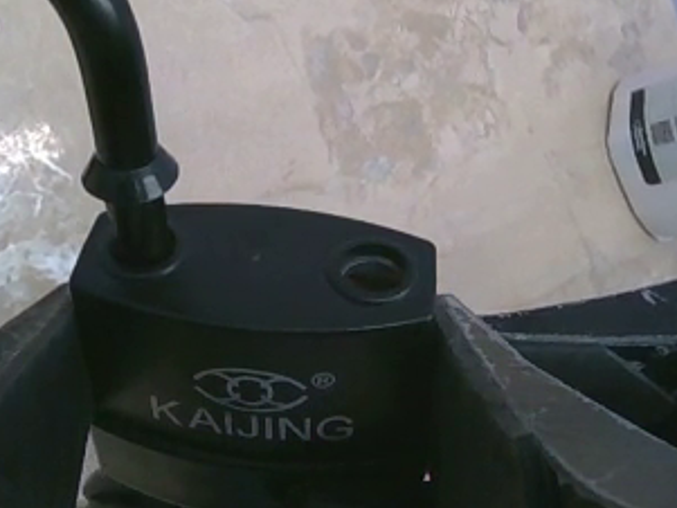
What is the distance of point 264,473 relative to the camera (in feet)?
0.437

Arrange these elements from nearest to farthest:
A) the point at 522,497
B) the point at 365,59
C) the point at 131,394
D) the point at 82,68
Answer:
1. the point at 522,497
2. the point at 82,68
3. the point at 131,394
4. the point at 365,59

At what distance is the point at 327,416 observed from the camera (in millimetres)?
129

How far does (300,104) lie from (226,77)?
4.1cm

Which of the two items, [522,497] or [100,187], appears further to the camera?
[100,187]

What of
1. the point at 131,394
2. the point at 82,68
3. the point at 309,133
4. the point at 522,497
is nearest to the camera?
the point at 522,497

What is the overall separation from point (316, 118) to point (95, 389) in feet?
0.922

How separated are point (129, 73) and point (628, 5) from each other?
579mm

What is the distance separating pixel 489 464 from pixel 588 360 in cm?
7.9

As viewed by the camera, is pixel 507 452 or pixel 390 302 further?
pixel 390 302

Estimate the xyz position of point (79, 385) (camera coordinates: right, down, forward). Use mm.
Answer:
(-39, 19, 132)

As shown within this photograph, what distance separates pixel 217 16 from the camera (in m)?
0.370

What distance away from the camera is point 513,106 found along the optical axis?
0.506 metres

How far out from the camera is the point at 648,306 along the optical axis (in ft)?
0.580

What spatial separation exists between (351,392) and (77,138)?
0.740 feet

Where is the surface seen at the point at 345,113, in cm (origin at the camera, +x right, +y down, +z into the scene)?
(0.3, -6.7, 41.4)

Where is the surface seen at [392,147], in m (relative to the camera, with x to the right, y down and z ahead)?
(0.026, -0.053, 0.433)

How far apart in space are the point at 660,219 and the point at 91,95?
517mm

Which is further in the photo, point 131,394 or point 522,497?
point 131,394

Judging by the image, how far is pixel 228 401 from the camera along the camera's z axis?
0.419 feet

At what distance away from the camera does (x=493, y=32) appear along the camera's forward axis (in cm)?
50.2

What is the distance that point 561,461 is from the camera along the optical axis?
0.266 feet

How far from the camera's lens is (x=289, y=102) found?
1.284 feet
